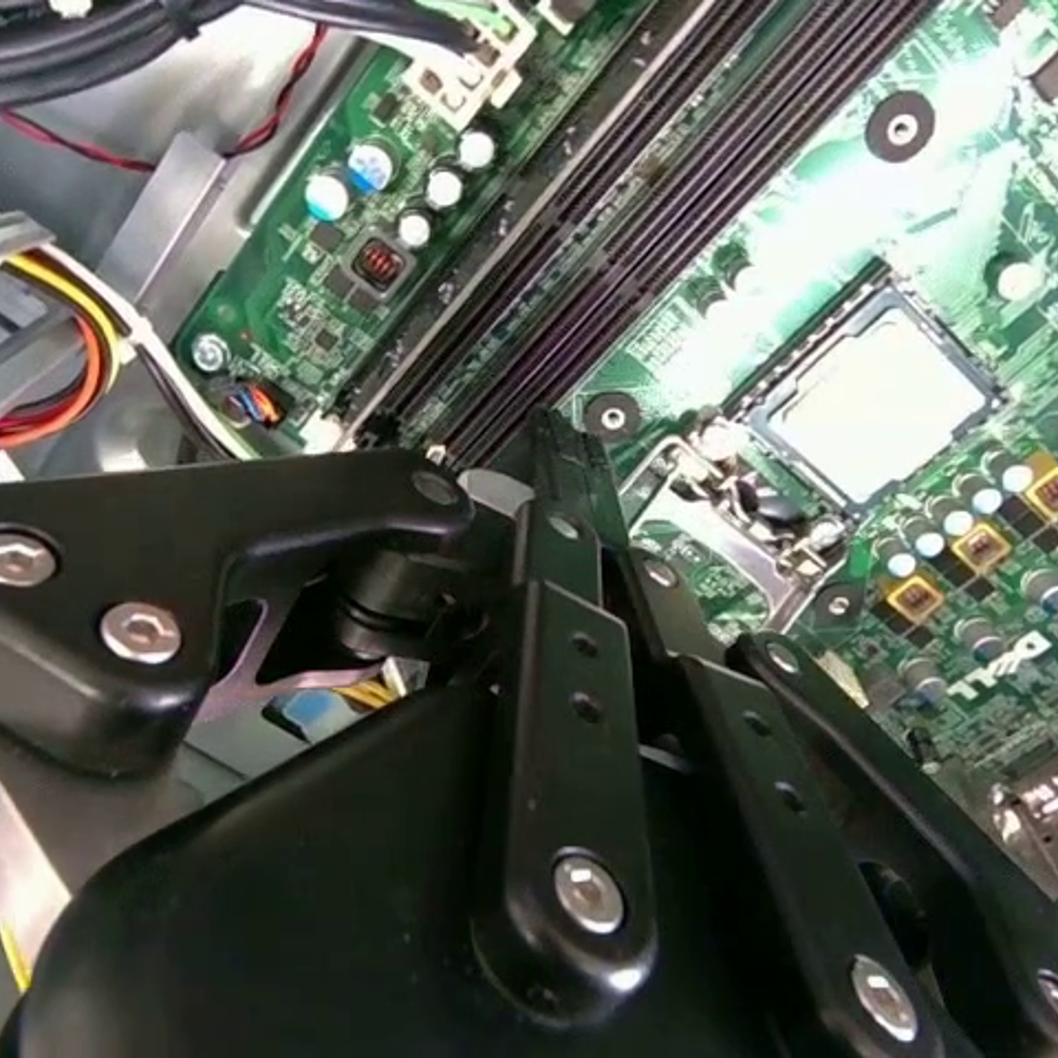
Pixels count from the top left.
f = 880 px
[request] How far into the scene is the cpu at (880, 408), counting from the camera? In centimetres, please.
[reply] ~17.9 centimeters
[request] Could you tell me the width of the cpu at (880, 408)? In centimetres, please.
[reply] ~3.3 centimeters
